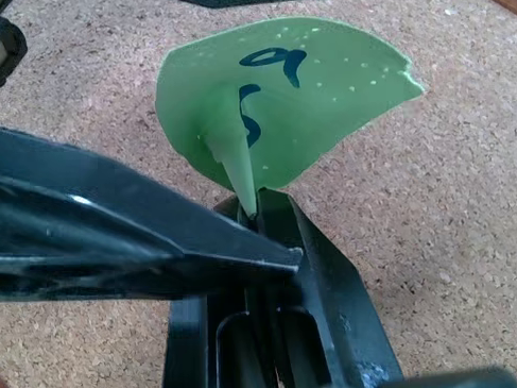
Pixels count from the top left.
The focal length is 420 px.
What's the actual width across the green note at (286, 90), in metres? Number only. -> 0.049
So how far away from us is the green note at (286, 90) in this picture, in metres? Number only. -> 0.099
